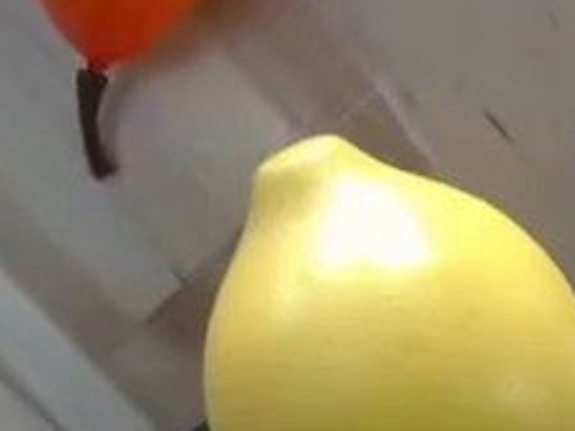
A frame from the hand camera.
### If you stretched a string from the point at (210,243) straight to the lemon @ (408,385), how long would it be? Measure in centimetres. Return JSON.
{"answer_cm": 4.8}

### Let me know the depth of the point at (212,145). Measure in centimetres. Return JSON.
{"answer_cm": 11.9}

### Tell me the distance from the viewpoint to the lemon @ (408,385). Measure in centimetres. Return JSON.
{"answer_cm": 7.8}

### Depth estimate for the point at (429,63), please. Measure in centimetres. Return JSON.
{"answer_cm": 11.5}

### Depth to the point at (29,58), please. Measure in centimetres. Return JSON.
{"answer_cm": 12.2}

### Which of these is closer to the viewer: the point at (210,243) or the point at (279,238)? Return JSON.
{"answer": "point at (279,238)"}

